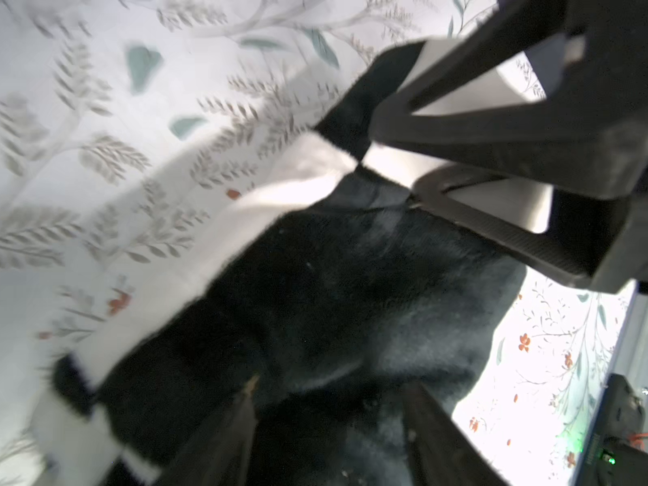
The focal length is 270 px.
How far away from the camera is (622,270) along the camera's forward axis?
90 millimetres

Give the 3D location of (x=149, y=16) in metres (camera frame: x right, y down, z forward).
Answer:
(-0.105, -0.128, 0.164)

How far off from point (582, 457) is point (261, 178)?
1.377 ft

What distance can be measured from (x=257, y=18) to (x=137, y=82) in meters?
0.09

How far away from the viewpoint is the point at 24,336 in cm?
12.8

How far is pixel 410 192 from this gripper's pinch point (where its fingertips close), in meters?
0.10

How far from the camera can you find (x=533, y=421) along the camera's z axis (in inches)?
10.40

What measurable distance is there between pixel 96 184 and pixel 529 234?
0.677ft

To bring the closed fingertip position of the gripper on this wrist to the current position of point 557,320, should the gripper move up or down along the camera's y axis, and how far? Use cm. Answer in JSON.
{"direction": "down", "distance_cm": 2.9}

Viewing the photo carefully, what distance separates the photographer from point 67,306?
0.14 m

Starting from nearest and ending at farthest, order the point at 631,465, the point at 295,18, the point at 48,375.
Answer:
the point at 48,375
the point at 295,18
the point at 631,465

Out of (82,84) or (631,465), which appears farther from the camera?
(631,465)

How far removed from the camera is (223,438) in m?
0.07

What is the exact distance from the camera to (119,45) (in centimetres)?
15.6

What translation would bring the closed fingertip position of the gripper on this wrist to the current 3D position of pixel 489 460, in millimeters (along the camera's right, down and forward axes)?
(144, 127, 141)

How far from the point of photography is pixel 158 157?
0.16 meters

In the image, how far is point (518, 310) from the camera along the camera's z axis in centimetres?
27.2

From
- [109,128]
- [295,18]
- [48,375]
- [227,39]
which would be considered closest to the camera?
[48,375]

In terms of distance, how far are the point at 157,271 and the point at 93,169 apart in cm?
6.1

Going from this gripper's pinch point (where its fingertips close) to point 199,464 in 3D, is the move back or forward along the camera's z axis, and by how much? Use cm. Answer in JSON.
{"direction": "back", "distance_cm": 3.3}

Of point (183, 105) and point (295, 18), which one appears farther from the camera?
point (295, 18)

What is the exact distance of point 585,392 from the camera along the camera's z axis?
0.995ft

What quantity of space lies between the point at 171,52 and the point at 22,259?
13.3cm

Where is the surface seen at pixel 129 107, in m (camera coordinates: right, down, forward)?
(-0.111, -0.073, 0.155)

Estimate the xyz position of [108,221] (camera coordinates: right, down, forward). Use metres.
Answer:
(-0.116, -0.011, 0.146)

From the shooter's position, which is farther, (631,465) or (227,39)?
(631,465)

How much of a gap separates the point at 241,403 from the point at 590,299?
1.381ft
